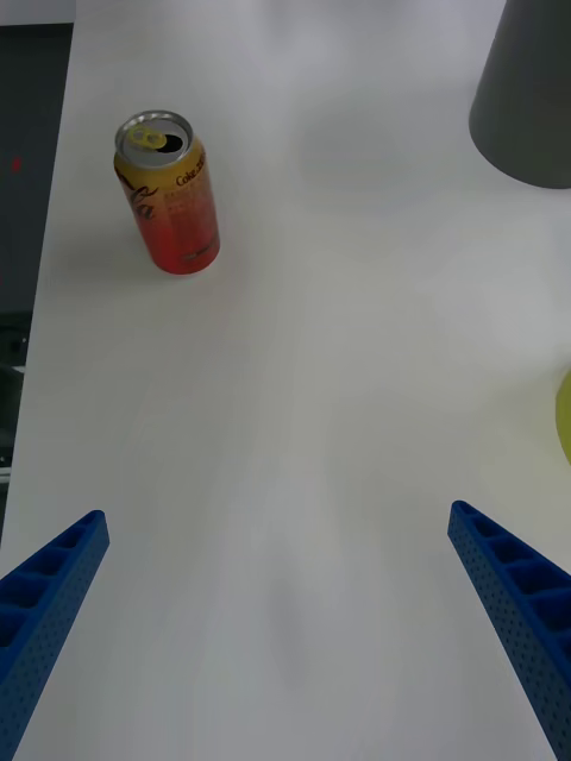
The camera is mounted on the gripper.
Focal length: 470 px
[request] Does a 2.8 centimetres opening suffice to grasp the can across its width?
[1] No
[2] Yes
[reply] [1]
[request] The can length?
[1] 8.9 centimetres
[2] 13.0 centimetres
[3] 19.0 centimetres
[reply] [2]
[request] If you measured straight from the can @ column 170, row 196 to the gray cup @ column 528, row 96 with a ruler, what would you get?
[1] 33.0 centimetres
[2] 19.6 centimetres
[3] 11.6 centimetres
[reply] [1]
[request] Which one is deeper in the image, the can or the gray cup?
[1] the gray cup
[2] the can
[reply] [1]
